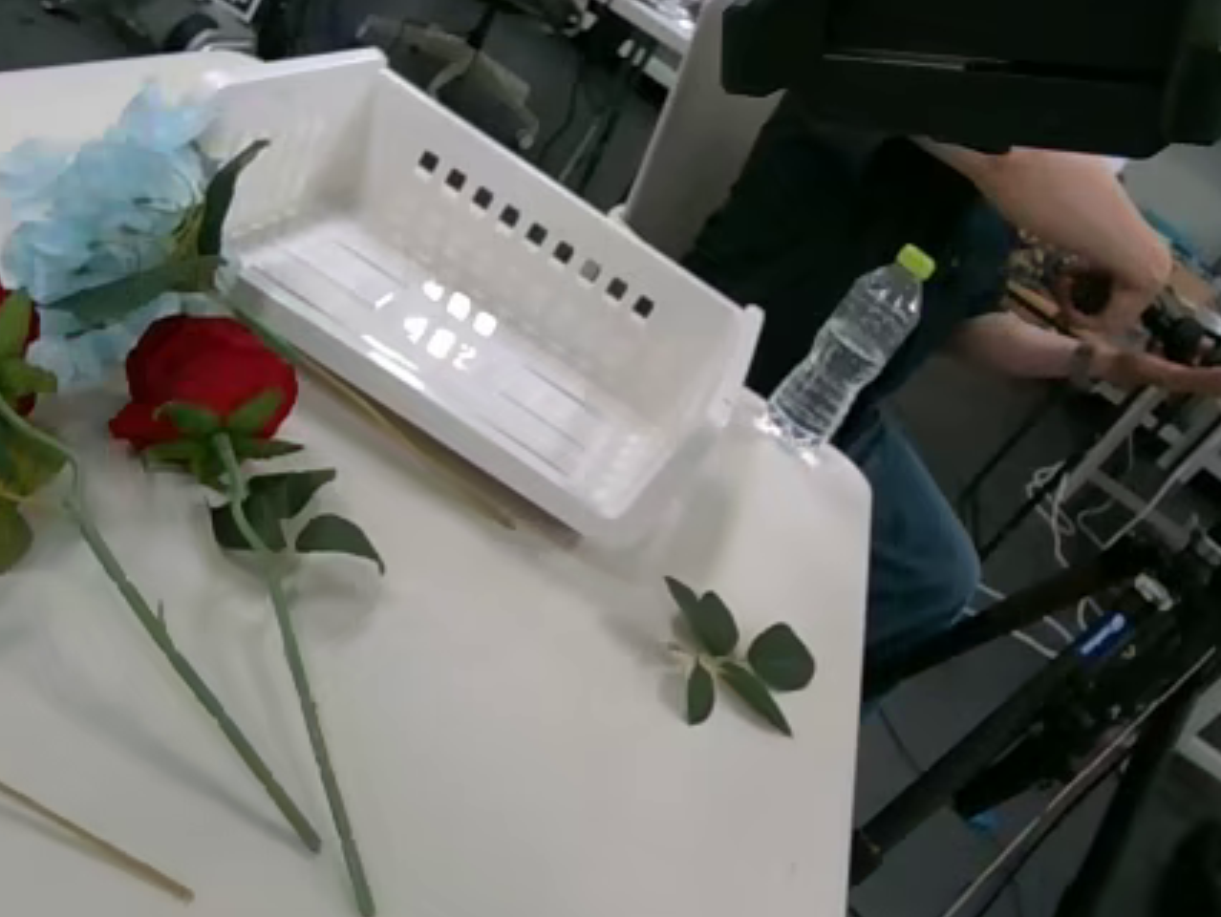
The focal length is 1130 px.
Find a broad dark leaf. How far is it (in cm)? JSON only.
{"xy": [775, 654], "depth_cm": 72.2}
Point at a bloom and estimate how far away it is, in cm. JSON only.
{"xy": [207, 362], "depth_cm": 54.1}
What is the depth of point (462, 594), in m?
0.613
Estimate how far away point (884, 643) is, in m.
1.653
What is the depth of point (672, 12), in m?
2.762
